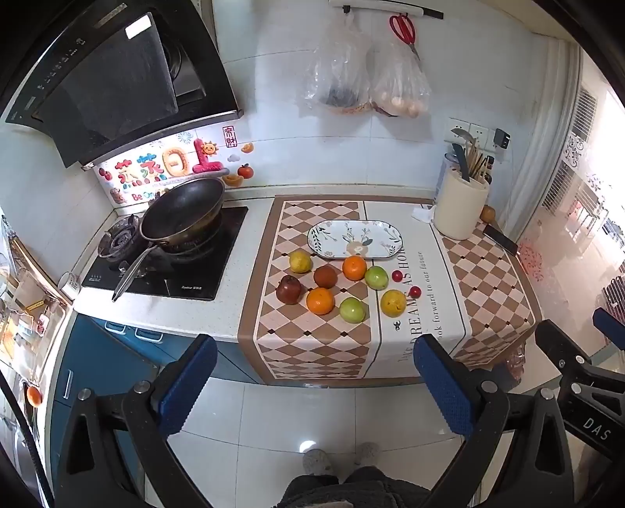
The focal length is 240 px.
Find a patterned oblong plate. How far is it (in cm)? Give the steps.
Location: (331, 238)
Edges: (307, 239), (402, 239)
Size in the image = 402 - 307 = 95 px
Actual size ≈ 28.1 cm
Depth = focal length * actual size / size in the image = 240 * 28.1 / 95 = 71.0 cm
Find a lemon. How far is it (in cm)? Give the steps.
Location: (300, 262)
Edges: (299, 249), (301, 273)
Size in the image = sqrt((301 - 299)^2 + (273 - 249)^2) = 24 px
Actual size ≈ 6.2 cm
Depth = focal length * actual size / size in the image = 240 * 6.2 / 24 = 62.0 cm
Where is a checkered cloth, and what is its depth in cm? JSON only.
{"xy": [300, 344], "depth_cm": 52.5}
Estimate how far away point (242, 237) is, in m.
0.749
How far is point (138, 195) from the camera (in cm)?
87.1
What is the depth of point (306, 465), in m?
0.830
